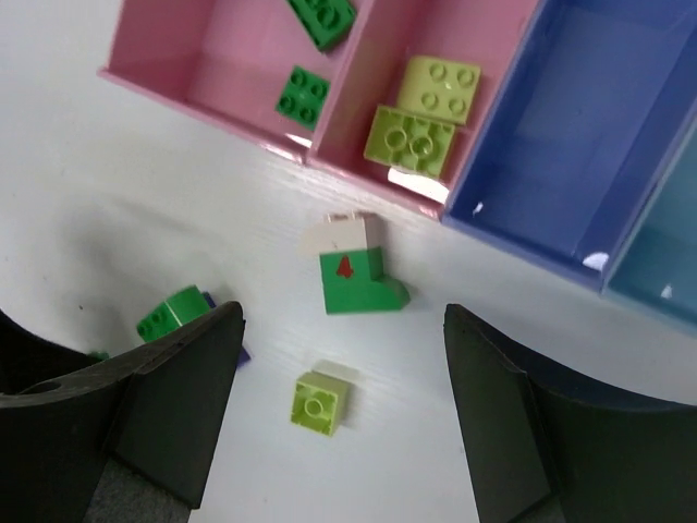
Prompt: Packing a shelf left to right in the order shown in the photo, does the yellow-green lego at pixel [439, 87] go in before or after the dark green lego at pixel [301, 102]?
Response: after

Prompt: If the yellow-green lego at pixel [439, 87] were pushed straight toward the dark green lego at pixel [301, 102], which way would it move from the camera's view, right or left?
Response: left

